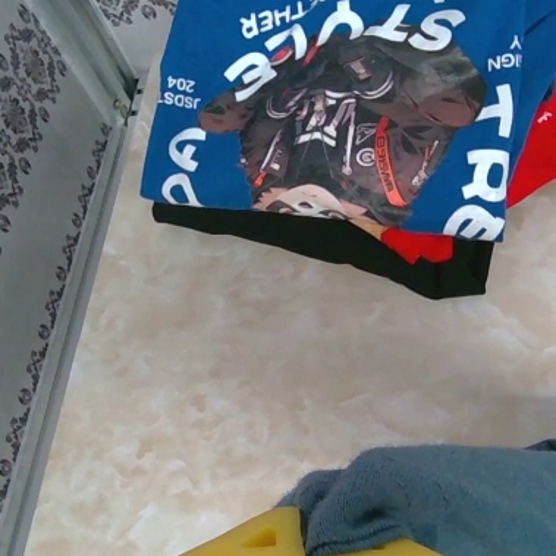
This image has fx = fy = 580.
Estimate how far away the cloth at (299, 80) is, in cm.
35.9
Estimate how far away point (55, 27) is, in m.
0.517
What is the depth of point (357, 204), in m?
0.334
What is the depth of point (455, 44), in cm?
31.3
